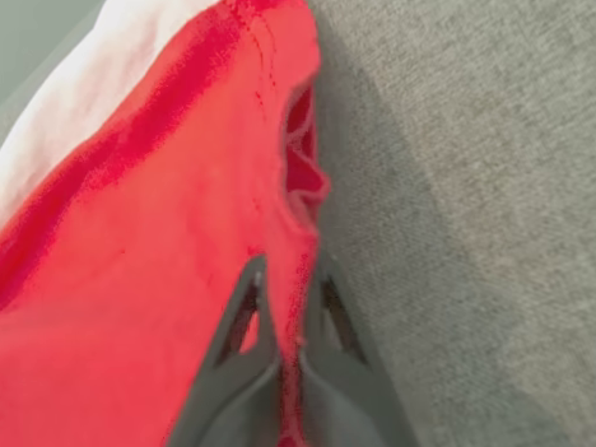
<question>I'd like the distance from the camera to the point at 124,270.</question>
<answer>16.0 cm</answer>
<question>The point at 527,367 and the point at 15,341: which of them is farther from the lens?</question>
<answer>the point at 15,341</answer>
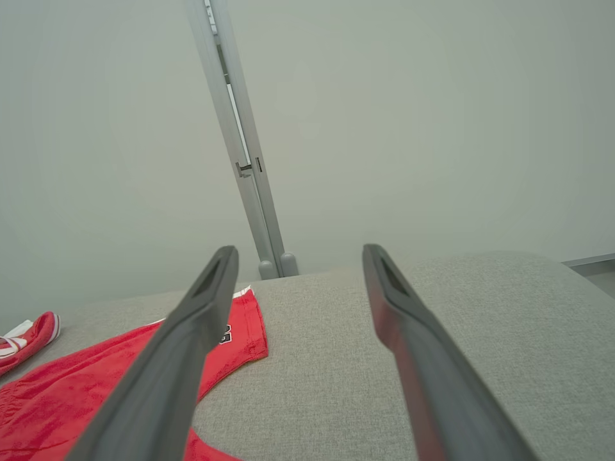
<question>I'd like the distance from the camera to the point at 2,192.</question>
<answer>69.6 cm</answer>
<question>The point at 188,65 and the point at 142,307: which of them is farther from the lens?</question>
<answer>the point at 188,65</answer>
